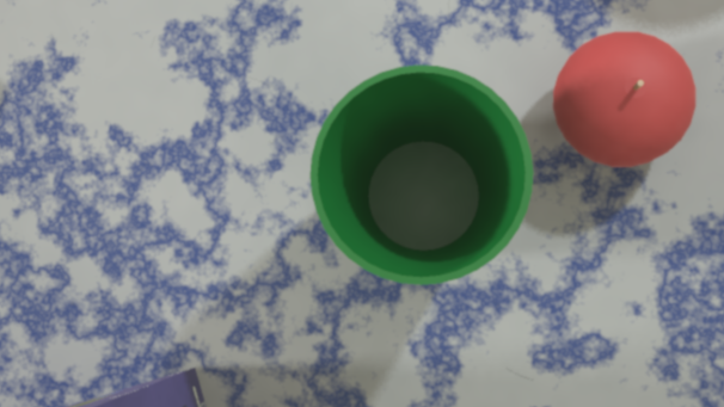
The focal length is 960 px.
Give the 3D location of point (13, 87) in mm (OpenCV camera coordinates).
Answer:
(-191, -64, 515)

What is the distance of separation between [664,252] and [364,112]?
176 millimetres

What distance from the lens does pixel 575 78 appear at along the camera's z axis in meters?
0.444

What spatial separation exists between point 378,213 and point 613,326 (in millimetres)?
128

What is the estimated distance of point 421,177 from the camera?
1.610 ft

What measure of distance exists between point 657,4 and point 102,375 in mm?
344

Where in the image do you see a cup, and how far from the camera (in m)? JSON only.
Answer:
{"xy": [421, 174], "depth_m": 0.491}

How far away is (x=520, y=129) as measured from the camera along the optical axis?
0.379 meters

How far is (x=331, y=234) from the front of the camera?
1.253 ft

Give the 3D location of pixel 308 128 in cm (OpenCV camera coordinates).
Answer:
(-2.8, -3.9, 50.1)

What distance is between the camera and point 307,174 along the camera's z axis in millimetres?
499

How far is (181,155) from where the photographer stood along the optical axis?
50.5cm

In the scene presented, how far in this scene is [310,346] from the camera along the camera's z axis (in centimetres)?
49.3

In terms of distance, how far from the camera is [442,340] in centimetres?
48.8
